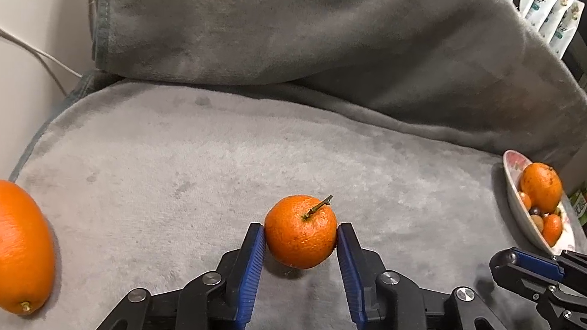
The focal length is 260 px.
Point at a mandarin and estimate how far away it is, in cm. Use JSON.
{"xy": [301, 237], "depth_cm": 11.0}
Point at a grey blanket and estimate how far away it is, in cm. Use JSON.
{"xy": [232, 179], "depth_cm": 16.3}
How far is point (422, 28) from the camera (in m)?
0.185
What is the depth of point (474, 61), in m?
0.207
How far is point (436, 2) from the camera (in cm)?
16.5
